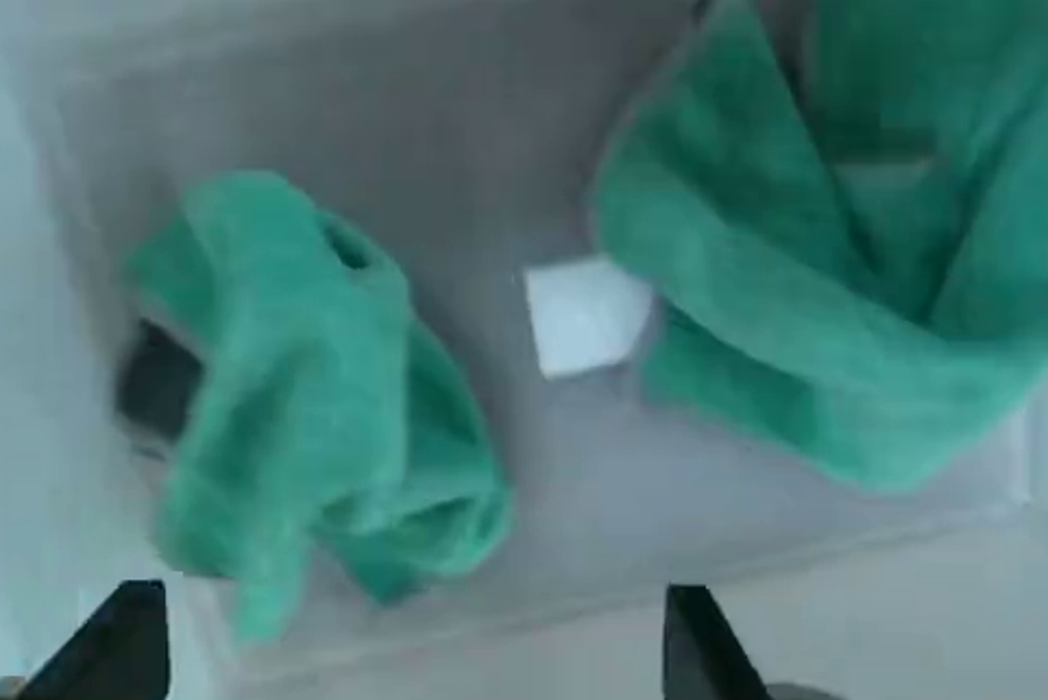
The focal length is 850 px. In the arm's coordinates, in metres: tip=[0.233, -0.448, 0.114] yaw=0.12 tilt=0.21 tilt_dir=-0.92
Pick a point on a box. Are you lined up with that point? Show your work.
Box: at (484, 648)
Going straight down, the gripper lands at: (410, 443)
Gap right in the image ~ 0.025 m
Gap up in the image ~ -0.103 m
Image right, in the arm's axes = (cos(yaw), sin(yaw)) = (cos(0.12), sin(0.12)) = (0.993, 0.120)
Image up, in the arm's axes = (-sin(yaw), cos(yaw)) = (-0.120, 0.993)
Move = gap right * image right + gap up * image up = 0.025 * (0.993, 0.120) + (-0.103) * (-0.120, 0.993) = (0.037, -0.099) m
Goal = tip + move = (0.233, -0.448) + (0.037, -0.099) = (0.270, -0.547) m
Length of the move = sqrt(0.037**2 + (-0.099)**2) = 0.106 m
Lined up (within 0.02 m)? 0.106 >= 0.02, so no
